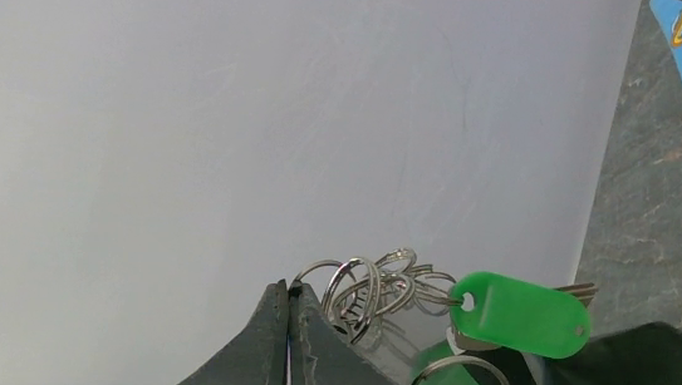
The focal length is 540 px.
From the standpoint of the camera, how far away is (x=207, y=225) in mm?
658

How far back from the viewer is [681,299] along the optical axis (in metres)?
0.475

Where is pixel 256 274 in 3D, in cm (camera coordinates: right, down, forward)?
(-10.5, 10.2, 66.2)

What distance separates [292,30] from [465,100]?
0.777 ft

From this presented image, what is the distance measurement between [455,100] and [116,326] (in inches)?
20.06

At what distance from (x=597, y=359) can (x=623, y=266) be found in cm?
41.6

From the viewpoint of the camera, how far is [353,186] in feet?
2.256

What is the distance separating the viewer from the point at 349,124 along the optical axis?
69.3 cm

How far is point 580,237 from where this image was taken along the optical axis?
2.163 ft

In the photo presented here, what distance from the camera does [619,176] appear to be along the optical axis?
0.611m

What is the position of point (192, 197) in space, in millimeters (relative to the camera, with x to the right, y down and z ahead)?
(-183, 7, 658)

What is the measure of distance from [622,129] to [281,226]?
15.81 inches

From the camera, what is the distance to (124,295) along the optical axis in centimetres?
63.6

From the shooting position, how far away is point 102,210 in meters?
0.641

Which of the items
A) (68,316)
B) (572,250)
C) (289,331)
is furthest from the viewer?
(572,250)

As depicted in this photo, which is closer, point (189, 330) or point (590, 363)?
point (590, 363)

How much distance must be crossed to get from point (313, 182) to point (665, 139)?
0.373m

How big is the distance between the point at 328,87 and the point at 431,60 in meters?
0.136

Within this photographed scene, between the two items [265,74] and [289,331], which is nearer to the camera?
[289,331]

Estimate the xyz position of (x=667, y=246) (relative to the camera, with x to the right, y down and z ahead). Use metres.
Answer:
(0.294, 0.050, 0.511)

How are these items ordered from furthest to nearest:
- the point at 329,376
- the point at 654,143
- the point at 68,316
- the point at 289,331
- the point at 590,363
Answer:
1. the point at 68,316
2. the point at 654,143
3. the point at 590,363
4. the point at 289,331
5. the point at 329,376

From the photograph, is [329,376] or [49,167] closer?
[329,376]

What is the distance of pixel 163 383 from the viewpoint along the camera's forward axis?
0.634m
